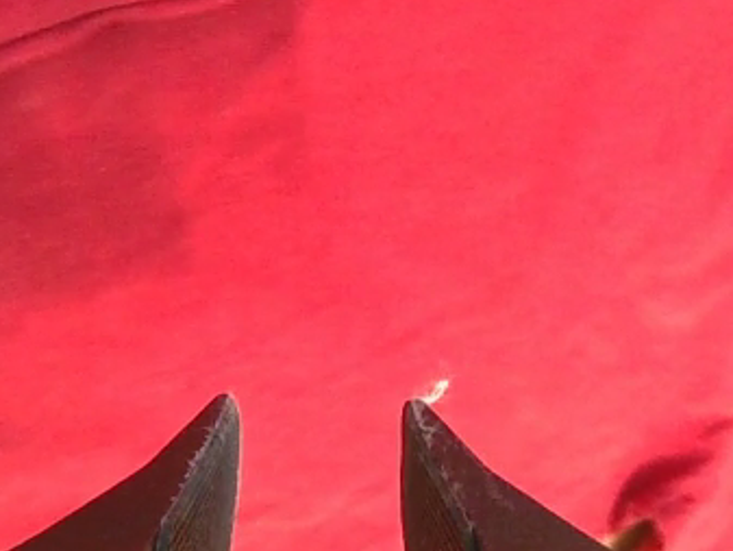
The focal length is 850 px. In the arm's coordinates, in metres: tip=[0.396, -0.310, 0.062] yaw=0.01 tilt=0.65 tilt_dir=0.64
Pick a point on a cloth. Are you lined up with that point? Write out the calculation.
Cloth: pixel (55, 112)
Where the gripper would land if lowered straight down: (206, 312)
Gap right in the image ≈ -0.027 m
Gap up in the image ≈ 0.048 m
Image right, in the arm's axes = (cos(yaw), sin(yaw)) = (cos(0.01), sin(0.01)) = (1.000, 0.010)
Image up, in the arm's axes = (-sin(yaw), cos(yaw)) = (-0.010, 1.000)
Move = gap right × image right + gap up × image up = -0.027 × (1.000, 0.010) + 0.048 × (-0.010, 1.000) = (-0.027, 0.048) m
Target = tip + move = (0.396, -0.310) + (-0.027, 0.048) = (0.369, -0.262) m
Distance to move = √((-0.027)² + 0.048²) = 0.055 m
Lined up (within 0.02 m)? 0.055 ≥ 0.02, so no
